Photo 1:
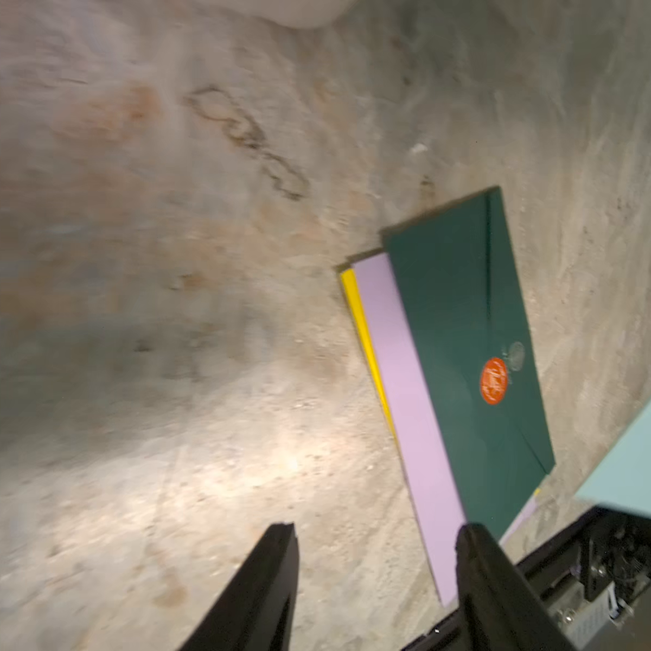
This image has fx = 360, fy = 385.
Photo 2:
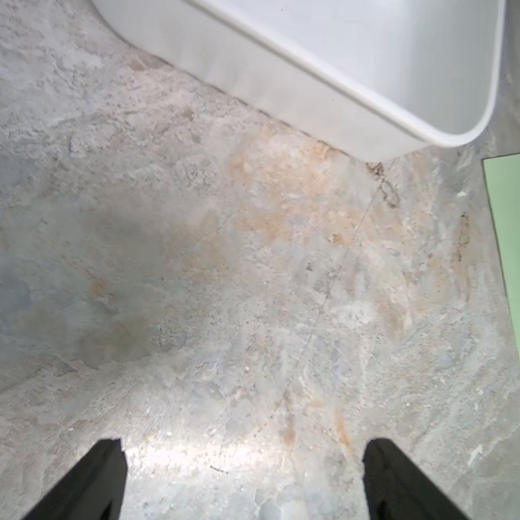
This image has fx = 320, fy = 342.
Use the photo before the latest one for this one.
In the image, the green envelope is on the right.
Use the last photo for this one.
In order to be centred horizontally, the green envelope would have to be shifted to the left.
